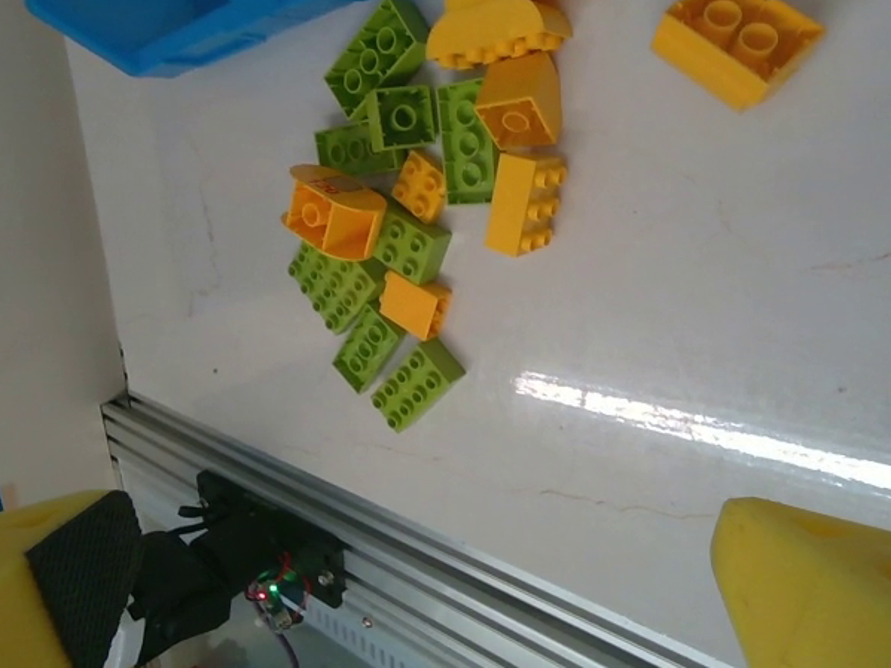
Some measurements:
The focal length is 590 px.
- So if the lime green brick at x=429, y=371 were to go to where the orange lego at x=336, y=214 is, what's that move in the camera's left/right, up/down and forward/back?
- 5.1cm left, 8.8cm up, 4.3cm back.
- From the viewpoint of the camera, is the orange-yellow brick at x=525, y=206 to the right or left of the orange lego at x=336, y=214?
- Right.
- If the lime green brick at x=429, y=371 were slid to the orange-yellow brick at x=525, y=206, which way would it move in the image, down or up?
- Up.
